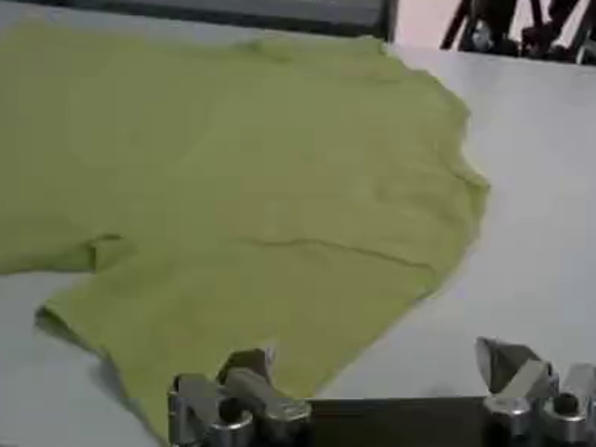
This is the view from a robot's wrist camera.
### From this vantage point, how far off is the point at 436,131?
around 45.3 centimeters

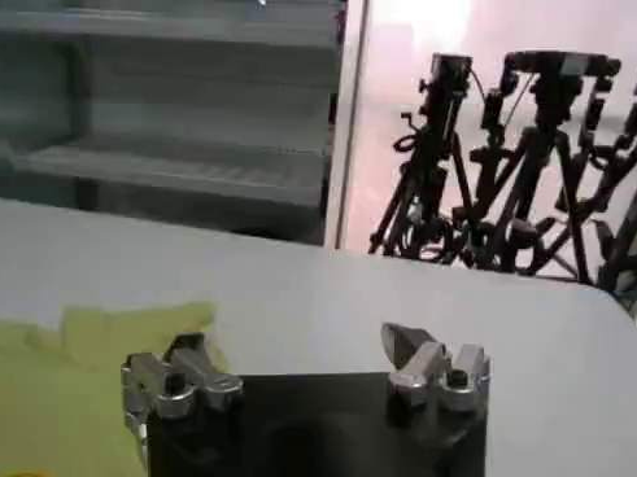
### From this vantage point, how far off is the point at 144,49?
around 135.2 centimeters

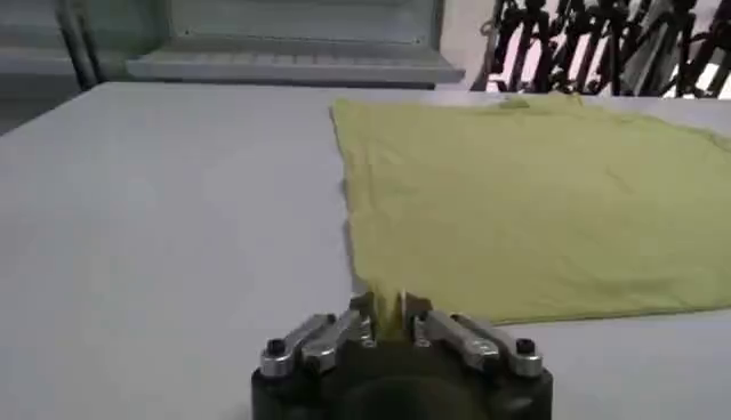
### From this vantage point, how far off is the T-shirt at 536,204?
around 33.8 centimeters

